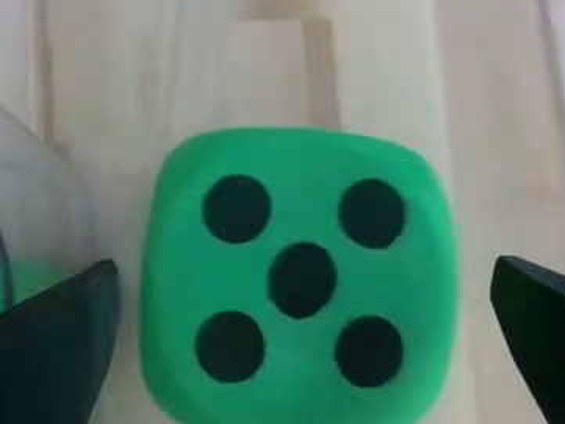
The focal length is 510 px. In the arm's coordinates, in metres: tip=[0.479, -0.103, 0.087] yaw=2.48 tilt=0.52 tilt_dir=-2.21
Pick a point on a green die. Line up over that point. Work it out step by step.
Green die: at (301, 258)
Going straight down, the gripper lands at: (315, 291)
Gap right in the image ≈ -0.004 m
Gap up in the image ≈ 0.008 m
Image right, in the arm's axes = (cos(yaw), sin(yaw)) = (cos(2.48), sin(2.48)) = (-0.789, 0.614)
Image up, in the arm's axes = (-sin(yaw), cos(yaw)) = (-0.614, -0.789)
Move = gap right × image right + gap up × image up = -0.004 × (-0.789, 0.614) + 0.008 × (-0.614, -0.789) = (-0.002, -0.009) m
New position = tip + move = (0.479, -0.103) + (-0.002, -0.009) = (0.477, -0.112) m
Distance to move = √((-0.002)² + (-0.009)²) = 0.009 m
Lined up before moving (within 0.02 m)? 0.009 < 0.02, so yes
